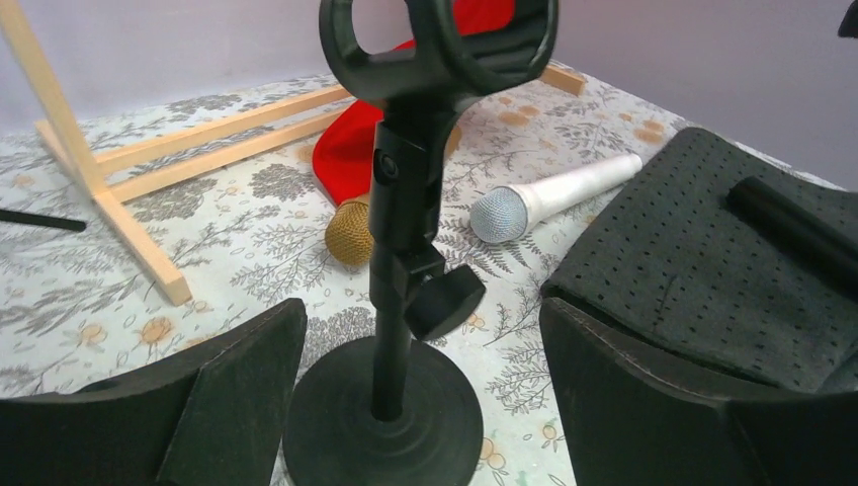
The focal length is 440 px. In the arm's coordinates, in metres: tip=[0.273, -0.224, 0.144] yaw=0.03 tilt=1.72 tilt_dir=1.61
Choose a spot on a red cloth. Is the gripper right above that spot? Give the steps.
Red cloth: pixel (344, 142)
Going straight down, the gripper lands at: (424, 302)
Gap right in the picture ≈ -0.070 m
Gap up in the picture ≈ 0.279 m
Picture right, in the arm's axes = (cos(yaw), sin(yaw)) = (cos(0.03), sin(0.03)) = (1.000, 0.030)
Picture up, in the arm's axes = (-sin(yaw), cos(yaw)) = (-0.030, 1.000)
Move = gap right · picture right + gap up · picture up = -0.070 · (1.000, 0.030) + 0.279 · (-0.030, 1.000) = (-0.078, 0.277) m
Goal = tip + move = (0.273, -0.224) + (-0.078, 0.277) = (0.195, 0.053) m
Distance to move = √((-0.078)² + 0.277²) = 0.288 m
Lined up (within 0.02 m)? 0.288 ≥ 0.02, so no
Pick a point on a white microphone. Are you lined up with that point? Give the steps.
White microphone: pixel (516, 205)
Going straight down, the gripper lands at: (424, 302)
Gap right in the picture ≈ 0.081 m
Gap up in the picture ≈ 0.186 m
Picture right, in the arm's axes = (cos(yaw), sin(yaw)) = (cos(0.03), sin(0.03)) = (1.000, 0.030)
Picture up, in the arm's axes = (-sin(yaw), cos(yaw)) = (-0.030, 1.000)
Move = gap right · picture right + gap up · picture up = 0.081 · (1.000, 0.030) + 0.186 · (-0.030, 1.000) = (0.075, 0.188) m
Goal = tip + move = (0.273, -0.224) + (0.075, 0.188) = (0.348, -0.036) m
Distance to move = √(0.075² + 0.188²) = 0.202 m
Lined up (within 0.02 m)? 0.202 ≥ 0.02, so no
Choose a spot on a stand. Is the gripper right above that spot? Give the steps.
Stand: pixel (385, 415)
Going straight down, the gripper lands at: (424, 302)
Gap right in the picture ≈ -0.010 m
Gap up in the picture ≈ 0.014 m (measured parallel to the ground, though from here the point appears below the landing spot)
Picture right, in the arm's axes = (cos(yaw), sin(yaw)) = (cos(0.03), sin(0.03)) = (1.000, 0.030)
Picture up, in the arm's axes = (-sin(yaw), cos(yaw)) = (-0.030, 1.000)
Move = gap right · picture right + gap up · picture up = -0.010 · (1.000, 0.030) + 0.014 · (-0.030, 1.000) = (-0.010, 0.014) m
Goal = tip + move = (0.273, -0.224) + (-0.010, 0.014) = (0.263, -0.210) m
Distance to move = √((-0.010)² + 0.014²) = 0.017 m
Lined up (within 0.02 m)? 0.017 < 0.02, so yes
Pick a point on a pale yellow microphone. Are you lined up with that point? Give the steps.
Pale yellow microphone: pixel (347, 232)
Going straight down, the gripper lands at: (424, 302)
Gap right in the picture ≈ -0.048 m
Gap up in the picture ≈ 0.141 m
Picture right, in the arm's axes = (cos(yaw), sin(yaw)) = (cos(0.03), sin(0.03)) = (1.000, 0.030)
Picture up, in the arm's axes = (-sin(yaw), cos(yaw)) = (-0.030, 1.000)
Move = gap right · picture right + gap up · picture up = -0.048 · (1.000, 0.030) + 0.141 · (-0.030, 1.000) = (-0.052, 0.140) m
Goal = tip + move = (0.273, -0.224) + (-0.052, 0.140) = (0.221, -0.084) m
Distance to move = √((-0.052)² + 0.140²) = 0.149 m
Lined up (within 0.02 m)? 0.149 ≥ 0.02, so no
